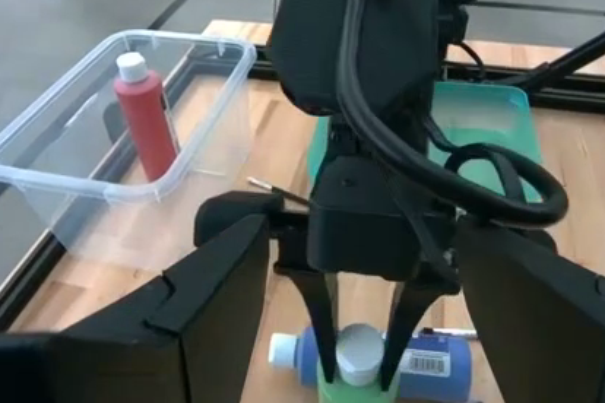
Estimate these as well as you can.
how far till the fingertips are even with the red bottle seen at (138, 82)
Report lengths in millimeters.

392

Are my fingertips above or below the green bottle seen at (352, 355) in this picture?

above

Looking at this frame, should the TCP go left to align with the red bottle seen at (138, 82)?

yep

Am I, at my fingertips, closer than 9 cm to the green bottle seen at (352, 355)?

nope

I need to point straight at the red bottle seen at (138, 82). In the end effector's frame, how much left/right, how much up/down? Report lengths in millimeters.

205 left, 46 down

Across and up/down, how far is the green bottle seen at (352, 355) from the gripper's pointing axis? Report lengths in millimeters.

6 right, 137 down

